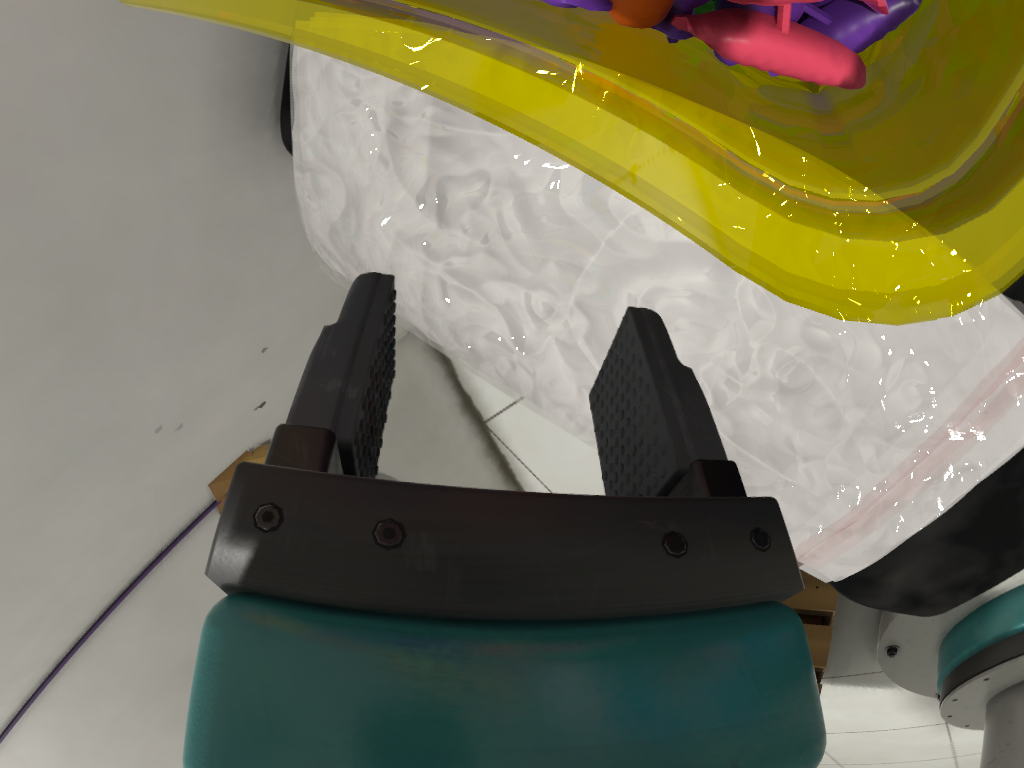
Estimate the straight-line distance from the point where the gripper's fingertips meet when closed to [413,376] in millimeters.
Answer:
468

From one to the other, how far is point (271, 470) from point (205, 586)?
43.4cm

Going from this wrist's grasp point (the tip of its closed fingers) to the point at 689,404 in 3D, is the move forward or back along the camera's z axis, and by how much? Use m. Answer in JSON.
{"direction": "back", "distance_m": 0.033}

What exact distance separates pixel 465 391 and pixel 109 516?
1.563ft

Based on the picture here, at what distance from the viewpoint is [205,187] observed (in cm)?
17.6

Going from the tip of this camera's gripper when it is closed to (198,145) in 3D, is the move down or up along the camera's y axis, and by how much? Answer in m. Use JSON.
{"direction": "up", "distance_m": 0.095}

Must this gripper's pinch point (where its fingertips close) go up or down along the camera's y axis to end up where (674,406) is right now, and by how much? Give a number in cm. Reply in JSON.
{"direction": "down", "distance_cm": 1.7}

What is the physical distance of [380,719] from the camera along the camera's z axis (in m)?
0.043

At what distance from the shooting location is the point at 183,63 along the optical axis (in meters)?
0.119

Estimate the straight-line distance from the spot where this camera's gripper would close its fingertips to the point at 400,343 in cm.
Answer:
46.2

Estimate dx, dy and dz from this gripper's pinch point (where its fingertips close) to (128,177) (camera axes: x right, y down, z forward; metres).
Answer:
(-0.156, -0.073, 0.001)

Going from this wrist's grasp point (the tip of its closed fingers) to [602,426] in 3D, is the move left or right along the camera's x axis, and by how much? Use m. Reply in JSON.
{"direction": "right", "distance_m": 0.029}

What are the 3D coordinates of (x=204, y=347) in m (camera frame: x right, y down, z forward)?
(-0.195, -0.023, 0.250)

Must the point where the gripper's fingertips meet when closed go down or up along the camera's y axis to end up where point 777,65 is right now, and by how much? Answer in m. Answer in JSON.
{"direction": "up", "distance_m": 0.039}

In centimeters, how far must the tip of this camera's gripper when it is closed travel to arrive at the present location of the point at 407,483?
7.1

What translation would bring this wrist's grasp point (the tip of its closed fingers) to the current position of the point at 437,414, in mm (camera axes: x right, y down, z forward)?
(-96, 52, 477)

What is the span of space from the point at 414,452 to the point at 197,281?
393mm

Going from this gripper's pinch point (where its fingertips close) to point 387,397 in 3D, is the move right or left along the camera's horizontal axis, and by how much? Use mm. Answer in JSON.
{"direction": "left", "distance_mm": 32}

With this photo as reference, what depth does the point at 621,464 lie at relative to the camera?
11.4 centimetres

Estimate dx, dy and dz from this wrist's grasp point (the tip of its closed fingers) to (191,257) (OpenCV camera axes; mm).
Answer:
(-165, -54, 66)
